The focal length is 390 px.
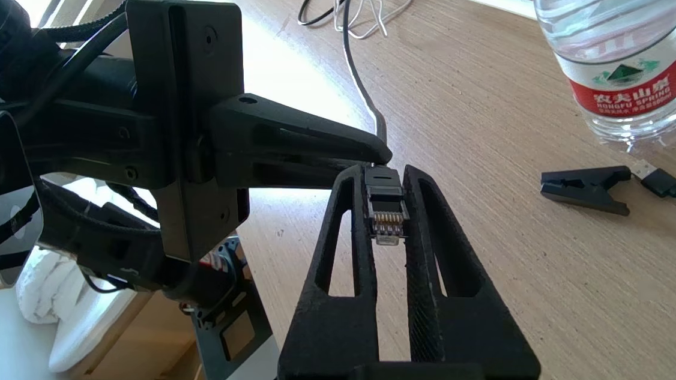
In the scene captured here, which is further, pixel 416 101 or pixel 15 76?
pixel 416 101

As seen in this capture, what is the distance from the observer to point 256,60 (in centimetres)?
72.4

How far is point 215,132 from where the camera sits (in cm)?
17.4

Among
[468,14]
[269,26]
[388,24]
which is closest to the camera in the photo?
[468,14]

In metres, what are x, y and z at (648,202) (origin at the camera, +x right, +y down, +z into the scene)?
(0.203, 0.008, 0.245)

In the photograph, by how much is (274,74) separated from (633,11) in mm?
553

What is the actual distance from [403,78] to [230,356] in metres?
0.483

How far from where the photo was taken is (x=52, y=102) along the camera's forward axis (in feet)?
0.556

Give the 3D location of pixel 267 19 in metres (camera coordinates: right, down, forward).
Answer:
(-0.137, -0.330, 0.752)

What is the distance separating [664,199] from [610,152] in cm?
4.7

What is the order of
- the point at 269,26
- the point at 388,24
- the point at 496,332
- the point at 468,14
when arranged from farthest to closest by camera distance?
the point at 269,26, the point at 388,24, the point at 468,14, the point at 496,332

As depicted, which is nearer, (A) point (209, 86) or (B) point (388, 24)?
(A) point (209, 86)

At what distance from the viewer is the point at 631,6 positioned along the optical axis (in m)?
0.167

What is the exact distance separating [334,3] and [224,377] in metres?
0.592

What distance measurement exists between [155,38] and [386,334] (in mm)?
288

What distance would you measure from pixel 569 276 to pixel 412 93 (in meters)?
0.245

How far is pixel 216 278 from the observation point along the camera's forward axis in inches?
24.33

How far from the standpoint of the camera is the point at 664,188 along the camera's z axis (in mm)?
236

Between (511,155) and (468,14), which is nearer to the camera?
(511,155)

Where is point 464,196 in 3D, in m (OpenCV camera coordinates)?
(0.111, 0.005, 0.337)

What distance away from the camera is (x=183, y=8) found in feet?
0.505

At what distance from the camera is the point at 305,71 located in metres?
0.586

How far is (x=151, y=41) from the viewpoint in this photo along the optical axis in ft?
0.510
